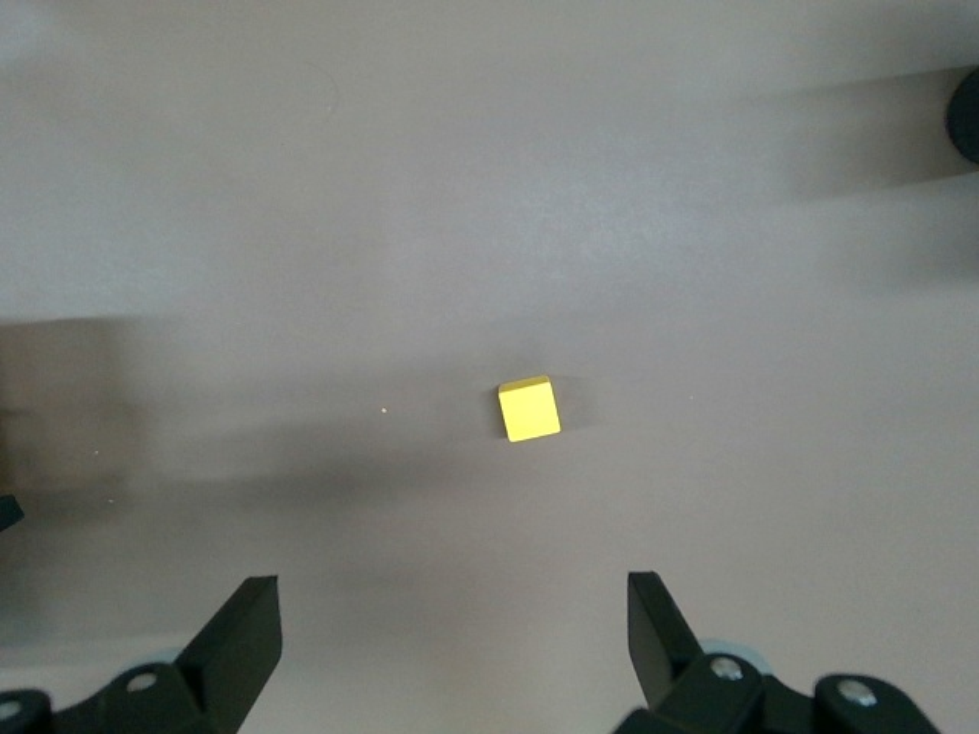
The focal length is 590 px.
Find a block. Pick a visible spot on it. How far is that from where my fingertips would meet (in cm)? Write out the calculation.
Where the fingertips would meet: pixel (454, 584), depth ≈ 16.4 cm
Block: pixel (531, 409), depth ≈ 55.2 cm
Forward = object depth - fingertip depth = 55.2 - 16.4 = 38.8 cm
Right of the fingertips ≈ 4.6 cm
Down from the fingertips ≈ -2.3 cm
Straight-line distance = √(forward² + right² + down²) = √(38.8² + 4.6² + (-2.3)²) = 39.1 cm
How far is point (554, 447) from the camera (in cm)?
60.5
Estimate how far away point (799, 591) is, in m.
0.62
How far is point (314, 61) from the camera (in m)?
0.56
